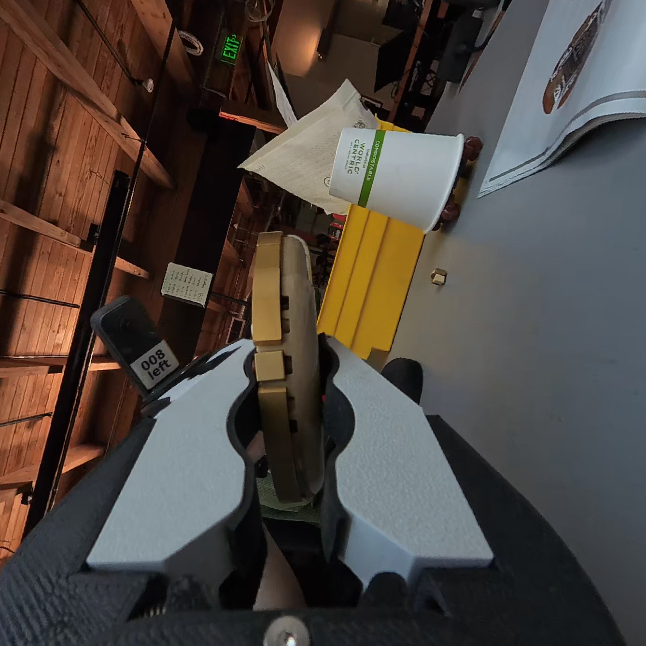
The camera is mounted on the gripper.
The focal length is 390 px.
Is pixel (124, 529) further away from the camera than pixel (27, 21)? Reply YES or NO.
NO
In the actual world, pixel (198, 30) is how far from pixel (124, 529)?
658.8 cm
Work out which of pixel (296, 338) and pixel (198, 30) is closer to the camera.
Pixel (296, 338)
